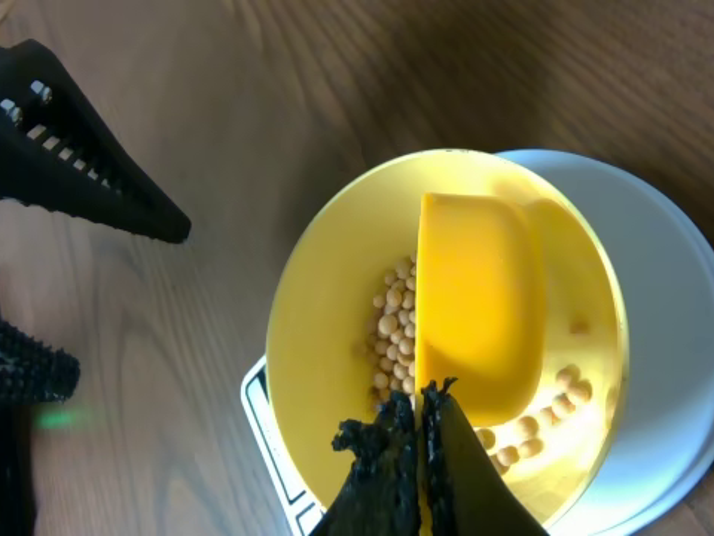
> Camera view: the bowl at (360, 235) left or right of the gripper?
left
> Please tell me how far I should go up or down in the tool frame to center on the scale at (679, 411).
down 0.029 meters
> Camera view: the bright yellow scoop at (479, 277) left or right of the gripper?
right
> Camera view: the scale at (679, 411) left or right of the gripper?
right
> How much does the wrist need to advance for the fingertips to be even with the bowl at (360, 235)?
about 0.095 meters
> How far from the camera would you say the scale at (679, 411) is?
about 0.144 meters
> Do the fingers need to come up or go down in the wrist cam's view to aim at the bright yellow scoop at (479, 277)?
up
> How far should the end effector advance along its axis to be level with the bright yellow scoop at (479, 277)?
about 0.033 meters
